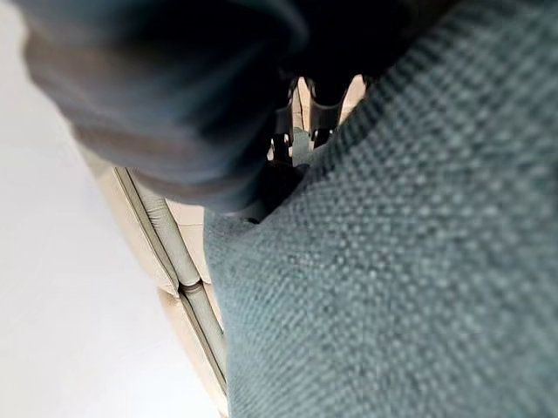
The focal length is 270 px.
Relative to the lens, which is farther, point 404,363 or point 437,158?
point 404,363

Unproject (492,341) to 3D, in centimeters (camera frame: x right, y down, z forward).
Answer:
(5.7, 3.0, 7.0)

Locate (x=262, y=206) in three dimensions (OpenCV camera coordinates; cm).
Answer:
(-0.1, -0.6, 9.4)

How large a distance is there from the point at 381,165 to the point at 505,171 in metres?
0.03

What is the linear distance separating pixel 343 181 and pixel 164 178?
0.157ft

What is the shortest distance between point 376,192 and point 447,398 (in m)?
0.06

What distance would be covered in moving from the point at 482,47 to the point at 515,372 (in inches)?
3.28

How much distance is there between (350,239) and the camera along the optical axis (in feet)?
0.32

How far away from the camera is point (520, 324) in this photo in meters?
0.07

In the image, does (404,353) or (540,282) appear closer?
(540,282)

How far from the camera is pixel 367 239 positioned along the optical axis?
9.3cm

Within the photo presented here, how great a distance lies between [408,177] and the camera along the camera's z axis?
65mm

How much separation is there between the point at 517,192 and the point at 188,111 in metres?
0.07

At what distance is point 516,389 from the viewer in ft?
0.22

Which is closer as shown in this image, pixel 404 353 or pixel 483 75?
pixel 483 75

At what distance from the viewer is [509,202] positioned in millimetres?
65

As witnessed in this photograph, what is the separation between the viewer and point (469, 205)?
7.1 centimetres

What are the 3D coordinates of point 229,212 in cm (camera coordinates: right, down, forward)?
(-1.1, -0.4, 8.5)

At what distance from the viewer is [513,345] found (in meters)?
0.07

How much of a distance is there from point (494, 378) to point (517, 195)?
4.6 centimetres

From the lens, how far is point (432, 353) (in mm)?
80
